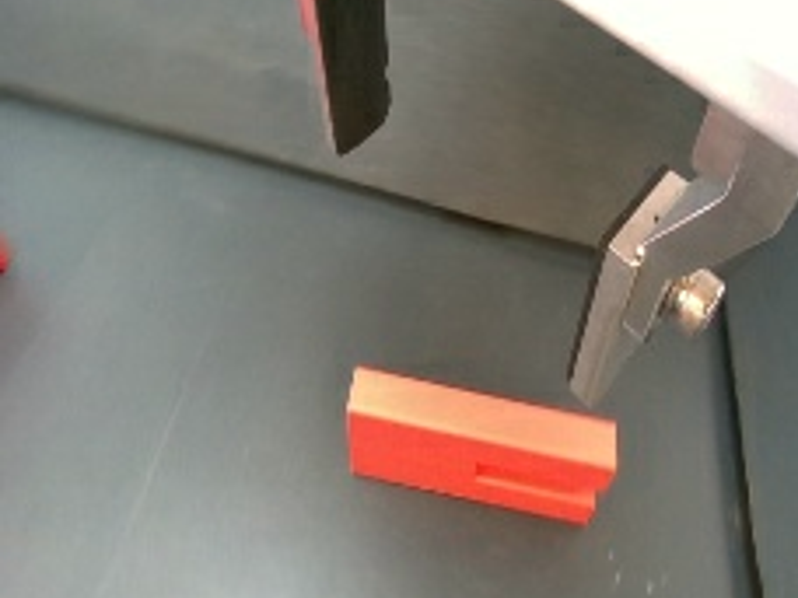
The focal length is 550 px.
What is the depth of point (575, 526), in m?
0.230
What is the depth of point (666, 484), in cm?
24.2
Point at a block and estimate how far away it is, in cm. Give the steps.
Pixel: (414, 435)
Edge pixels: (348, 419), (612, 475)
Apparent size = √((612 − 348)² + (475 − 419)²) = 270 px
Physical size ≈ 9.9 cm
Distance = focal length × physical size ÷ apparent size = 550 × 9.9 ÷ 270 = 20.2 cm
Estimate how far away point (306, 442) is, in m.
0.236
